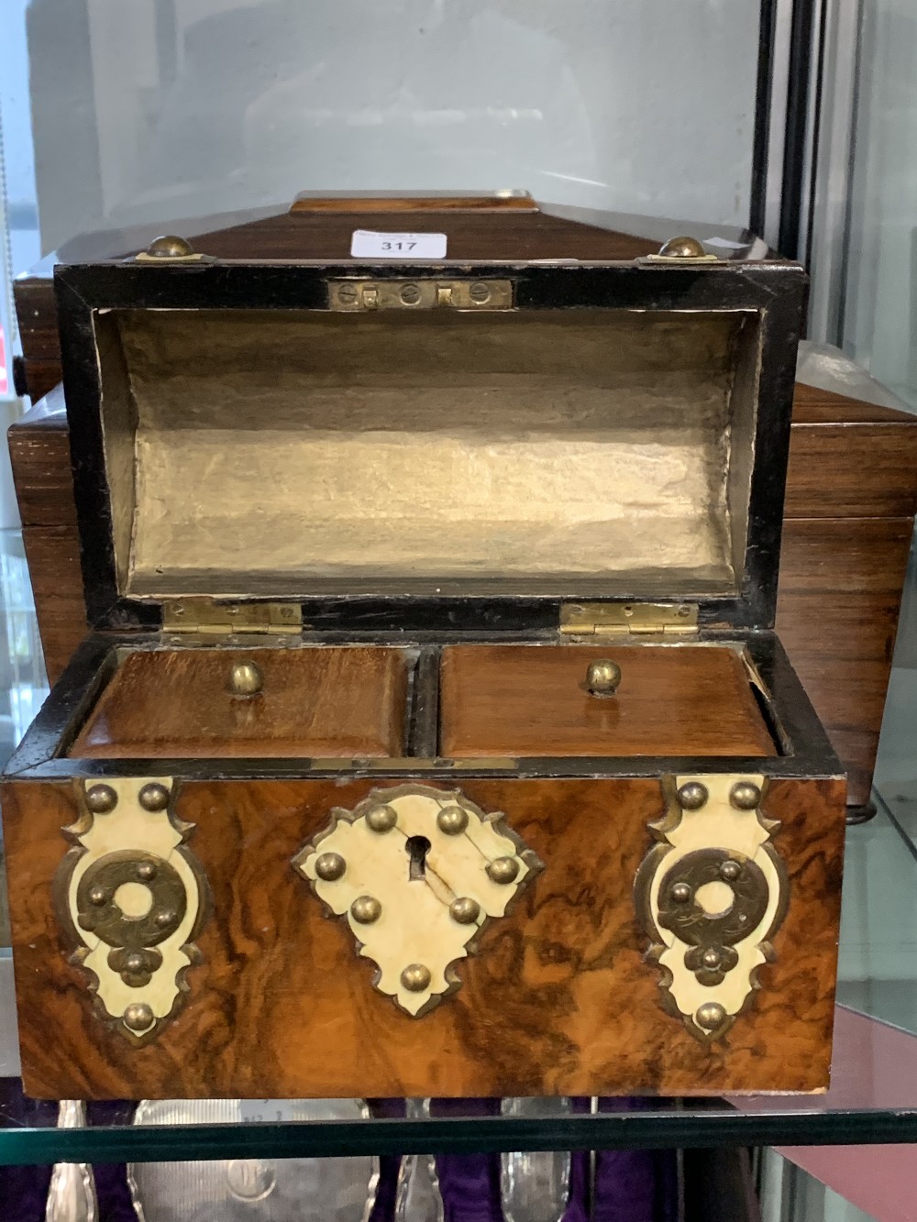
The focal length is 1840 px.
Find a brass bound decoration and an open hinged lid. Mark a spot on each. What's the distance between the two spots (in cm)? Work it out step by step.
Brass bound decoration: at (131, 902), depth ≈ 46.5 cm
Open hinged lid: at (429, 440), depth ≈ 58.6 cm
Difference across the image ≈ 14.8 cm
Depth difference = 58.6 - 46.5 = 12.1 cm
Straight-line distance = √(difference across the image² + depth difference²) = √(14.8² + 12.1²) = 19.1 cm
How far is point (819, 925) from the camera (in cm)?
46.7
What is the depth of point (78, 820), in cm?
46.4
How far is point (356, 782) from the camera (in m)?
0.463
